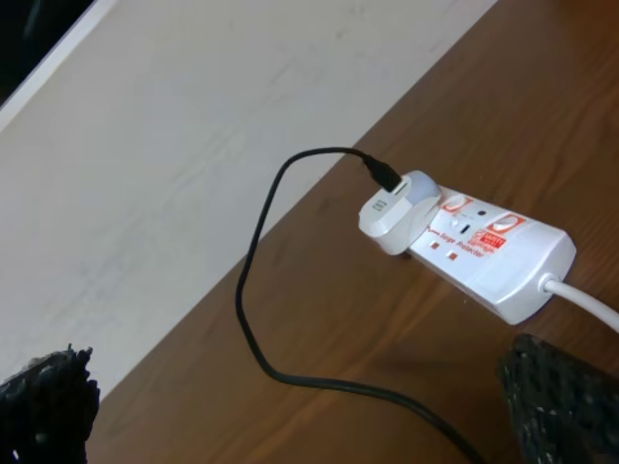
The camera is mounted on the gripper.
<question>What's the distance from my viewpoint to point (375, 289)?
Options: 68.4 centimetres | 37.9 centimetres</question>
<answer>37.9 centimetres</answer>
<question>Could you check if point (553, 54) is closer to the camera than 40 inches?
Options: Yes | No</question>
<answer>Yes</answer>
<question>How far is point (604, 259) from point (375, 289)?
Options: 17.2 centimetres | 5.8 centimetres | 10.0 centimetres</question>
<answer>17.2 centimetres</answer>
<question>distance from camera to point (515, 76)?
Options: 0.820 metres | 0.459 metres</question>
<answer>0.459 metres</answer>
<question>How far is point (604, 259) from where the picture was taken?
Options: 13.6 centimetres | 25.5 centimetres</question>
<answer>25.5 centimetres</answer>
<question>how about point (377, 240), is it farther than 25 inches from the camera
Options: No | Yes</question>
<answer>No</answer>
